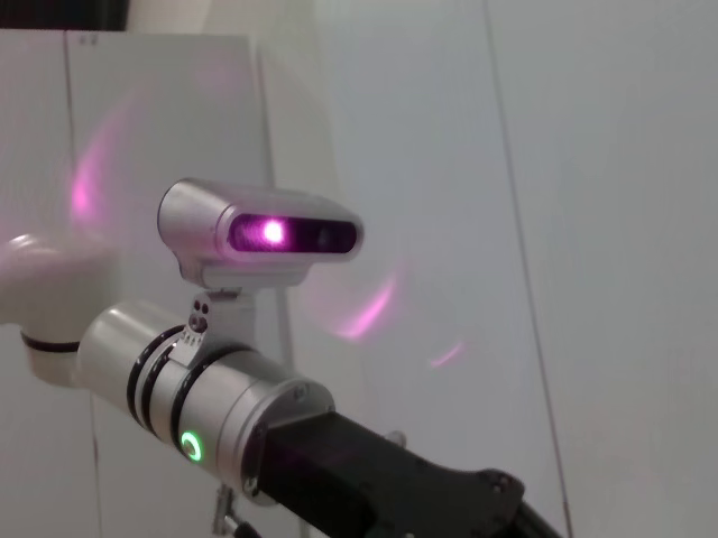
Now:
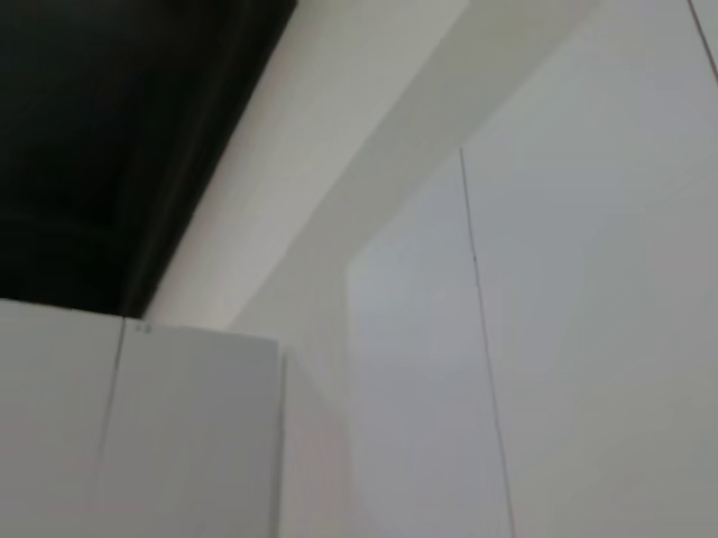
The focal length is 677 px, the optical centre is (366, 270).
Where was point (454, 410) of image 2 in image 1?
[438, 64]
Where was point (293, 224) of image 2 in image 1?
out of view
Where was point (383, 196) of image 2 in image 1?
out of view
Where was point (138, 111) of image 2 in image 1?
out of view
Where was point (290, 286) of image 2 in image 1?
out of view
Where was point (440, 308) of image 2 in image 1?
out of view
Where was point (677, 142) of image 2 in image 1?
out of view
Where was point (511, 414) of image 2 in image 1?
[507, 48]
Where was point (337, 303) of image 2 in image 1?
out of view
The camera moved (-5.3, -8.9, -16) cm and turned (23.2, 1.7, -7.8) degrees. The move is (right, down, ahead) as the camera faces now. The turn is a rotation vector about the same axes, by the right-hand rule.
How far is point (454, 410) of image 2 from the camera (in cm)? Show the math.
Same point in image 1: (438, 64)
Lens distortion: small
With the camera's turn undone = (438, 64) rotated by (-23.2, -1.7, 7.8) degrees = (423, 354)
Parallax in y = 354 - 410 = -56 px
Pixels from centre = 354 - 270 = 84 px
Depth = (focal length * move down - pixels from centre * move ahead) / parallax = (677 * (-8.9) - 84 * (-16)) / (-56) = (-6025.3 - (-1344)) / (-56) = -4681.3 / (-56) = 83.6 cm
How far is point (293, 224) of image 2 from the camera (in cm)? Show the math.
Same point in image 1: out of view, so can't triangulate
Depth by eye ~ 154.6 cm
